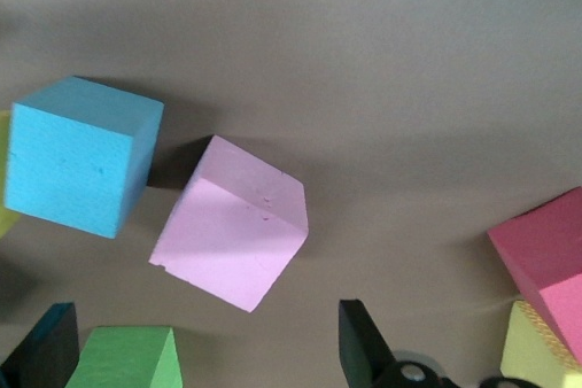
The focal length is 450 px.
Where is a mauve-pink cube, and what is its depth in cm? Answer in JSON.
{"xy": [237, 229], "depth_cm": 22.2}
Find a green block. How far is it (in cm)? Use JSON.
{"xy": [126, 377], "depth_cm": 28.6}
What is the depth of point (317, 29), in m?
0.24
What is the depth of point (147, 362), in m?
0.29
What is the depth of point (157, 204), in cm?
28.9
